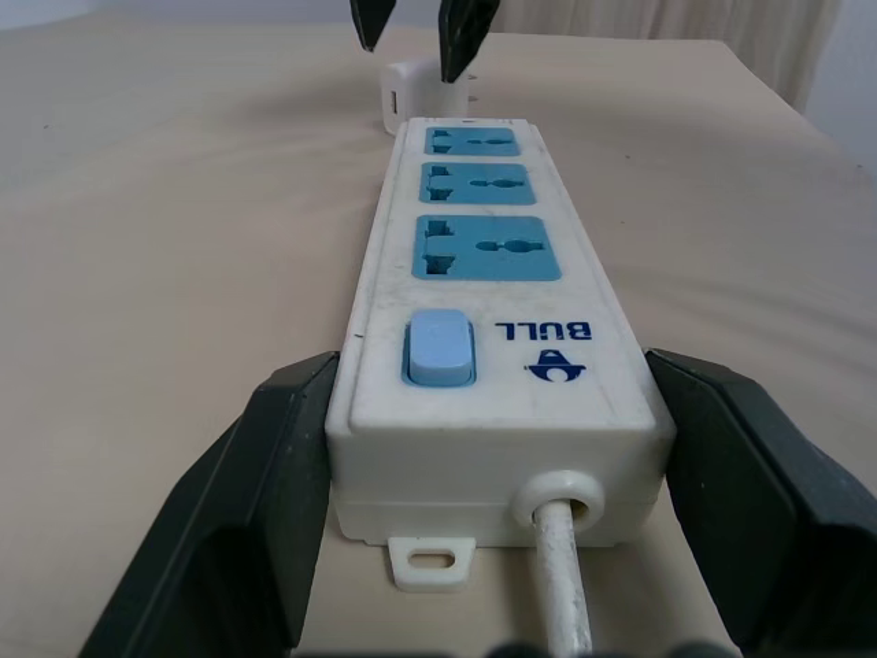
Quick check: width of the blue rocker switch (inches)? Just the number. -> 0.5
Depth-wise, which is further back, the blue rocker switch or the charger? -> charger
